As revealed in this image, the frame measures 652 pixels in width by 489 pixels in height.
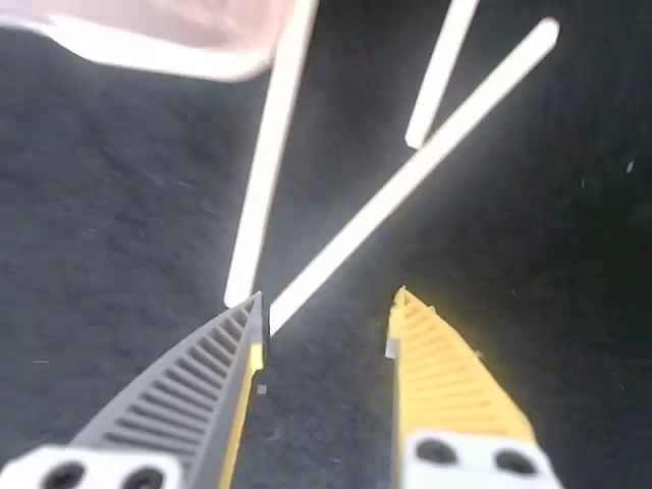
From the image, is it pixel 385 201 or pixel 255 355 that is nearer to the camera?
pixel 255 355

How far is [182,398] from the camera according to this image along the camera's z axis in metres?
0.090

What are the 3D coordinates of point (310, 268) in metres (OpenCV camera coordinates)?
(-0.001, 0.010, 0.158)

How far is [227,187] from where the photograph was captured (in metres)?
0.154

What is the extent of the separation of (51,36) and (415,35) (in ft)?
0.378

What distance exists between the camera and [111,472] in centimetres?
6.9

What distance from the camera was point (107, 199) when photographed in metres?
0.159

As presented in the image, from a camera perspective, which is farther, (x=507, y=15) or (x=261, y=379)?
(x=261, y=379)

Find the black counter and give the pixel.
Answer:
(123, 204)

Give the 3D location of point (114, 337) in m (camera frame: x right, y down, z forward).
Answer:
(-0.074, 0.037, 0.172)

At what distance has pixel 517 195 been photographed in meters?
0.146

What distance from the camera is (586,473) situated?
0.539 feet

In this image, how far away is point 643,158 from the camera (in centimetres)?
13.9

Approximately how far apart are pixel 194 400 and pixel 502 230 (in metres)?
0.108

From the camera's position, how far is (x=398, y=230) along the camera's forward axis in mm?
152

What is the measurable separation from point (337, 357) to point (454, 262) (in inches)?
2.08

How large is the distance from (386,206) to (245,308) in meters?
0.058

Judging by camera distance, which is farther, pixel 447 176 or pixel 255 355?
pixel 447 176
